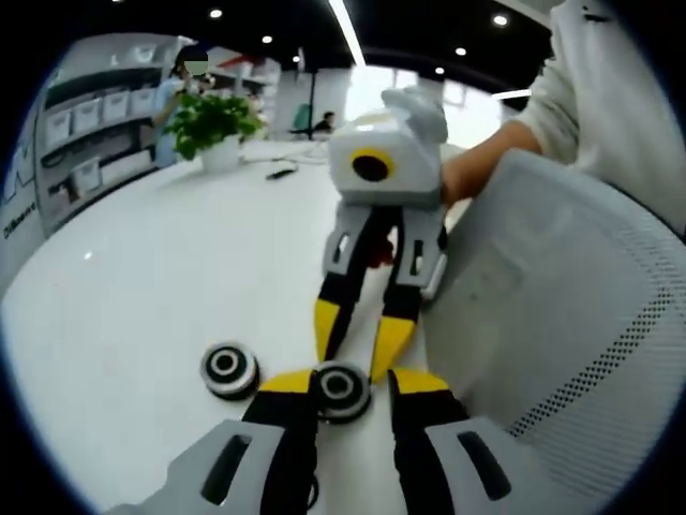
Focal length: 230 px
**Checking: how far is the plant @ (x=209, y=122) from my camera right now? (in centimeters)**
50.5 centimeters

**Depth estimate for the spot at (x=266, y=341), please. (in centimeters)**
16.7 centimeters

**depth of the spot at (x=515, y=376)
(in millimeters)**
113 millimeters

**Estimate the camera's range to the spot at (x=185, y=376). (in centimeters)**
12.4 centimeters

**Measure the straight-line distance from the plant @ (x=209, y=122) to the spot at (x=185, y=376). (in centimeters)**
71.0 centimeters

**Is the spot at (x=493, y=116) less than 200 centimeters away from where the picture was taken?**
No

